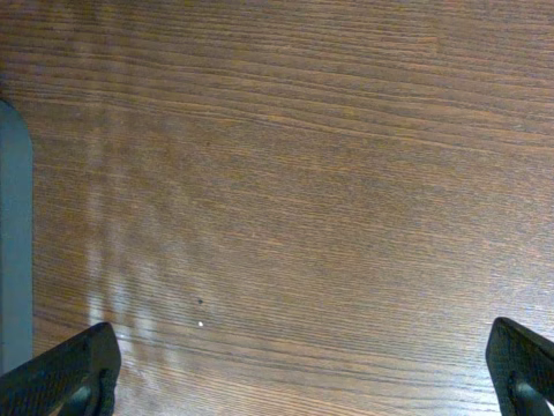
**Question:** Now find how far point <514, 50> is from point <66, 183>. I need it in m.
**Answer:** Roughly 0.298 m.

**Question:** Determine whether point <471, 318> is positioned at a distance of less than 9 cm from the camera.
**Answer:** nope

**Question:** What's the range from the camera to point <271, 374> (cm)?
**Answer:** Looks like 25.5 cm.

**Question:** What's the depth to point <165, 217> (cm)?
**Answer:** 25.9 cm or so.

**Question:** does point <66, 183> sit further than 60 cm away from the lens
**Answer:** nope

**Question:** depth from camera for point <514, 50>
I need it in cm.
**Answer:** Depth: 19.8 cm.

